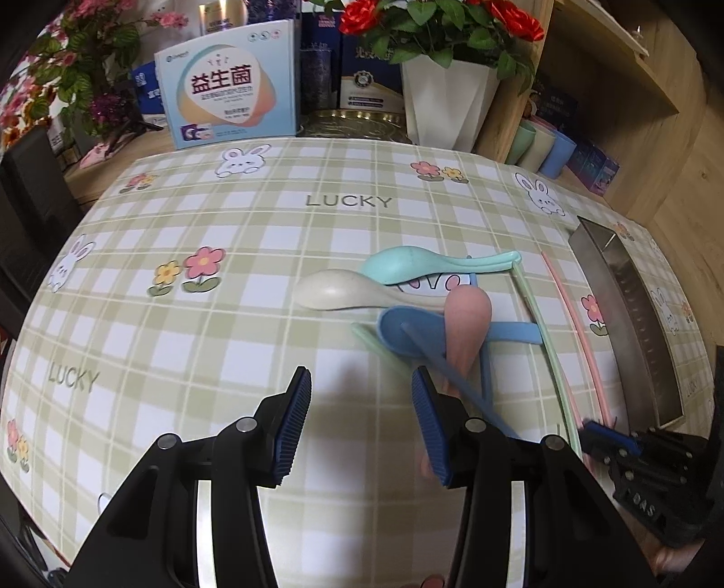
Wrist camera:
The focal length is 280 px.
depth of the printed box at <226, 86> 0.342 meters from the camera.
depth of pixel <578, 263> 0.277 meters from the camera.
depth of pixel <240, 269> 0.224 meters from the camera.
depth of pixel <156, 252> 0.230 meters from the camera.
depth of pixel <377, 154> 0.361 meters from the camera.
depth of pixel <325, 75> 0.444 meters from the camera.
